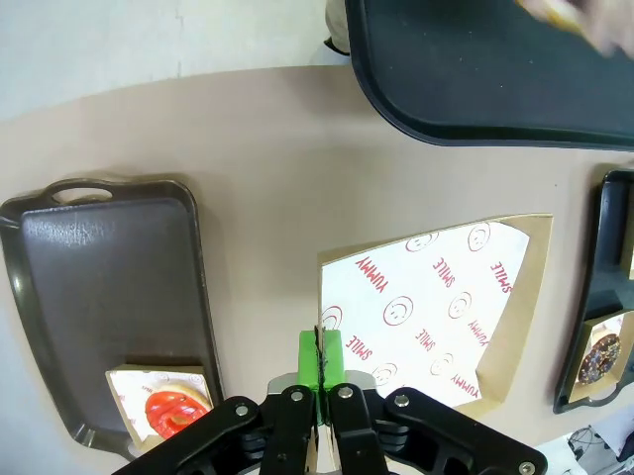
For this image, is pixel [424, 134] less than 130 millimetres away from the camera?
No
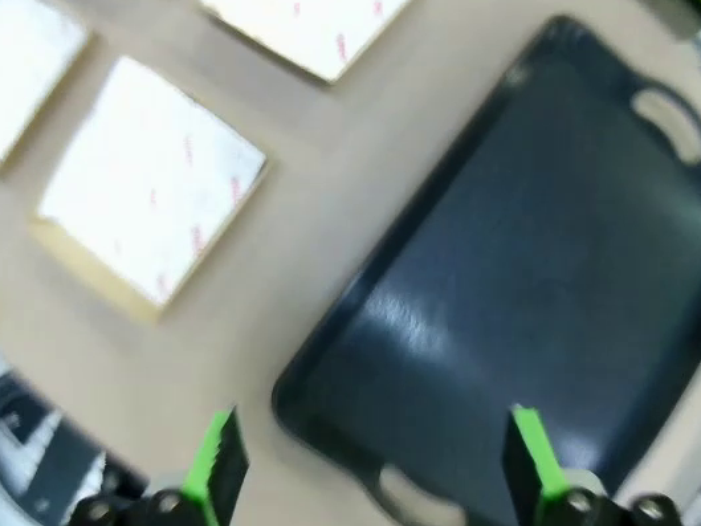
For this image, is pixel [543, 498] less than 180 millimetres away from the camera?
Yes
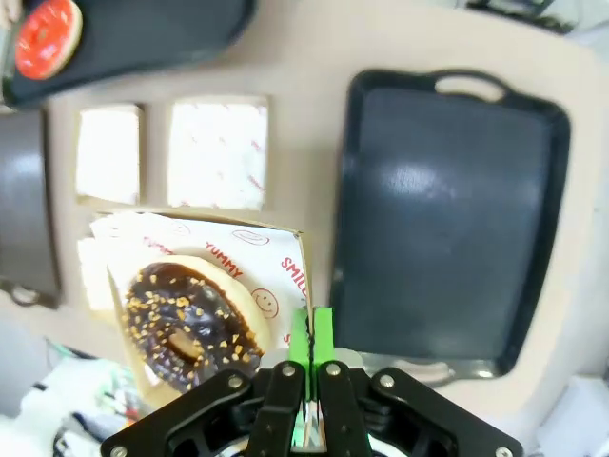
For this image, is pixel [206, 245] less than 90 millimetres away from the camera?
No
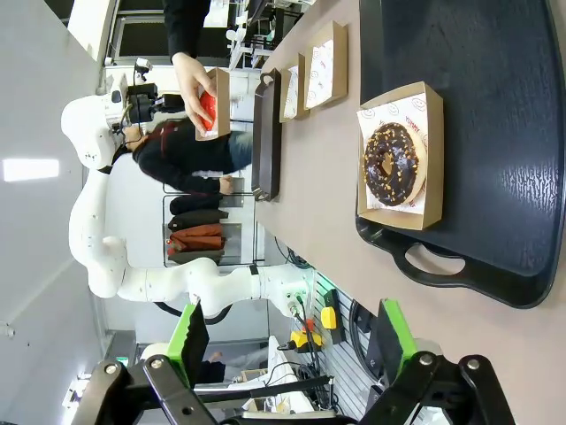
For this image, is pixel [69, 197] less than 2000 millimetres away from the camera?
No
